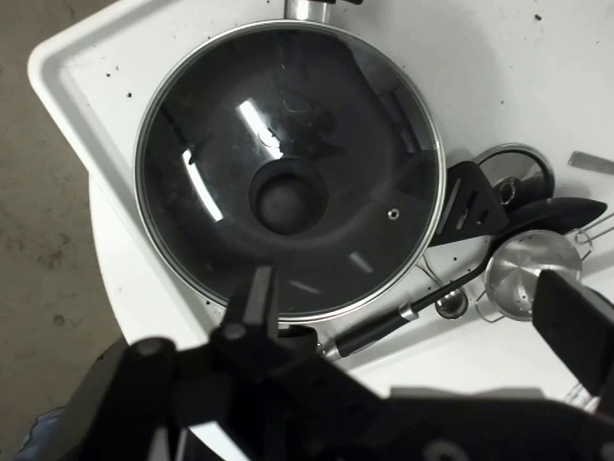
Question: How far from the camera would you say the black-handled utensil located at (376,326) is (centimetres)? No need to be exact.
Answer: It's 51 cm away.

Question: Find the depth of the surface at (508,19). Answer in centimetres. No need to be exact.
Answer: I'd estimate 44 cm.

Question: Quick one: depth of the surface at (534,261) (centimetres)? No need to be exact.
Answer: The surface at (534,261) sits about 40 cm away.

Question: What's the difference between how far the surface at (308,266) is and how far the surface at (583,328) is from the camera (centimetres)? No need to be exact.
Answer: Looks like 33 cm.

Question: Which has the lower depth value, the surface at (279,54) or the surface at (119,214)?
Answer: The surface at (279,54) is closest.

Question: i need the depth for the surface at (609,223)
Answer in centimetres. No need to be exact.
Answer: Around 47 cm.

Question: How far is the black-handled utensil located at (376,326) from the surface at (279,54) (centimetres)? No need to be exact.
Answer: It comes to 29 cm.

